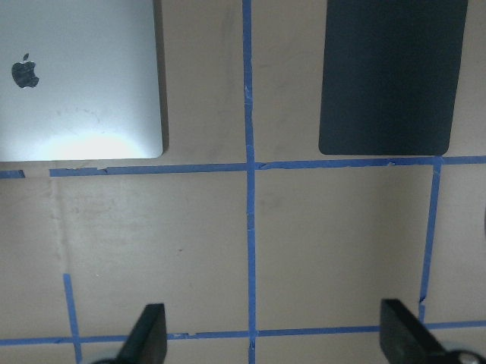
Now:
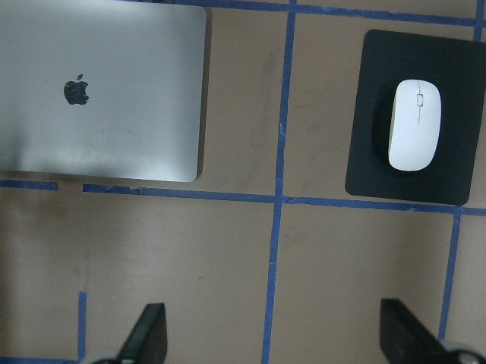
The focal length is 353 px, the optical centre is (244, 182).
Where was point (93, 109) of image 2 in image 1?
[45, 91]
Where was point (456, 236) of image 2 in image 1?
[436, 188]
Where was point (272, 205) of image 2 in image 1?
[244, 172]
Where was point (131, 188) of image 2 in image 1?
[99, 168]
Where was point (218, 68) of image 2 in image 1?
[172, 32]
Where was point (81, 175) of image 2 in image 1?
[45, 160]
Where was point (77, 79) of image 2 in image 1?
[23, 60]
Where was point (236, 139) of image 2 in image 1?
[200, 108]
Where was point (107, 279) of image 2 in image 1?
[89, 260]
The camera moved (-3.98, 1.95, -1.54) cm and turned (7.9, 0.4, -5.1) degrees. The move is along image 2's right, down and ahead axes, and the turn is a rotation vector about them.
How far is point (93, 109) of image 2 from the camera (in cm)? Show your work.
In image 1: (45, 91)
Lens distortion: small
With the camera's turn undone = (45, 91) rotated by (-7.9, -0.4, 5.1) degrees = (54, 124)
Disparity in x = 54 - 93 = -39 px
Pixels from centre = 54 - 244 = -190 px
Depth = (focal length × move right - pixels from centre × move ahead) / disparity = (353 × (-3.98) - (-190) × (-1.54)) / (-39) = (-1404.94 - 292.6) / (-39) = -1697.54 / (-39) = 43.5 cm
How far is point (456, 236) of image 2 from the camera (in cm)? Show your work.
In image 1: (436, 188)
Lens distortion: small
With the camera's turn undone = (436, 188) rotated by (-7.9, -0.4, 5.1) degrees = (432, 254)
Disparity in x = 432 - 456 = -24 px
Pixels from centre = 432 - 244 = 188 px
Depth = (focal length × move right - pixels from centre × move ahead) / disparity = (353 × (-3.98) - 188 × (-1.54)) / (-24) = (-1404.94 - (-289.52)) / (-24) = -1115.42 / (-24) = 46.5 cm
